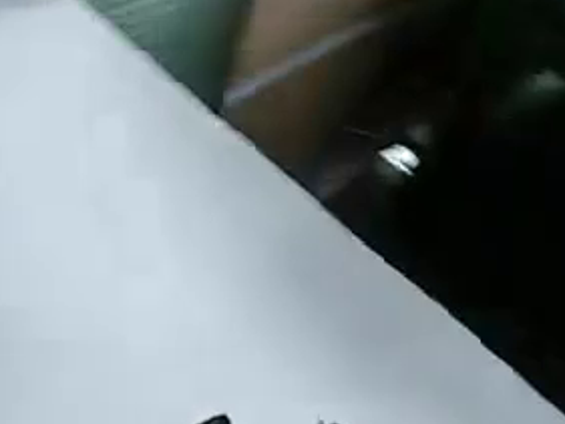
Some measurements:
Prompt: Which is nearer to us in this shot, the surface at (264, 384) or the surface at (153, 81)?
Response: The surface at (264, 384)

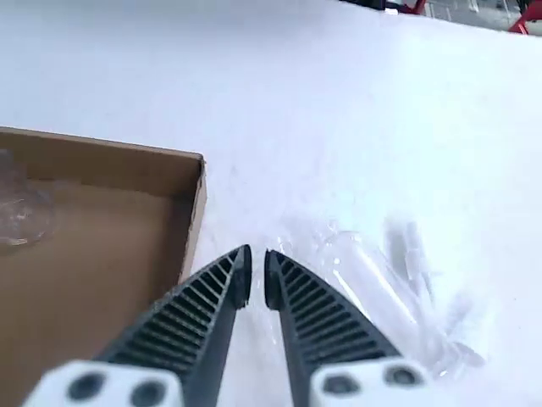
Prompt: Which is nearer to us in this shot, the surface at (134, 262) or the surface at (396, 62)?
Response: The surface at (134, 262)

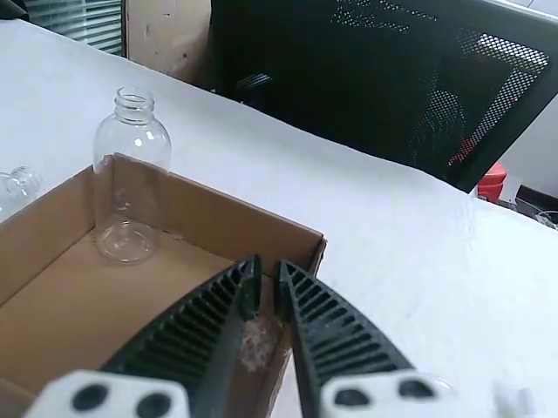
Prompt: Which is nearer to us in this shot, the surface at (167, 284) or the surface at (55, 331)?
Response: The surface at (55, 331)

